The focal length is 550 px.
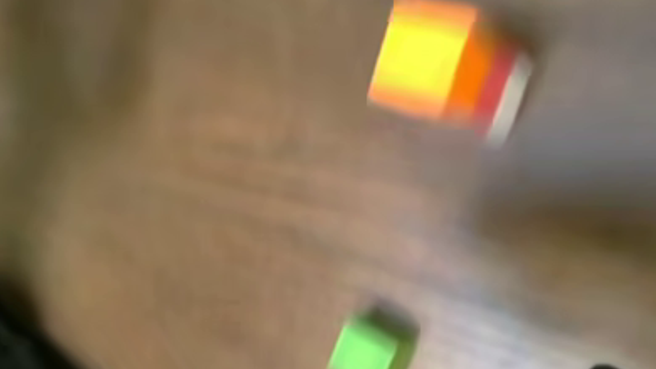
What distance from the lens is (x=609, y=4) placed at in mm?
210

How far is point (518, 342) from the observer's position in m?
0.220

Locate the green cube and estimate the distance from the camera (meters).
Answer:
[367, 354], 0.228 meters

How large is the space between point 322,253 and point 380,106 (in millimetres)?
75

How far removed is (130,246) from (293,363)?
0.441ft

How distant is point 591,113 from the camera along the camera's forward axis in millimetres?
211

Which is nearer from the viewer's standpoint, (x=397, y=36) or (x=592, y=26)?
(x=397, y=36)

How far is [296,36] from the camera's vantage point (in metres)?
0.280

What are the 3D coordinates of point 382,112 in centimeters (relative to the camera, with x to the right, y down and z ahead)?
(2.5, -3.3, 25.5)

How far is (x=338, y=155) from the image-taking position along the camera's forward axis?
0.266 meters

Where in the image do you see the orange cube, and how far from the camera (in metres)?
[423, 58], 0.171 metres

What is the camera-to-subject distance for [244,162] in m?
0.294

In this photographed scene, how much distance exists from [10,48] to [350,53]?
294mm

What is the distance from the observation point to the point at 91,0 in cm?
36.6

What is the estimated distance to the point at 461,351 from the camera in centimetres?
23.2

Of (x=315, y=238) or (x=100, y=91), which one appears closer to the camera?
(x=315, y=238)

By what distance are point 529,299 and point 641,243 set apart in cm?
4.5

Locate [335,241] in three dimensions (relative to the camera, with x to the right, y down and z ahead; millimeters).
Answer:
(3, 28, 265)
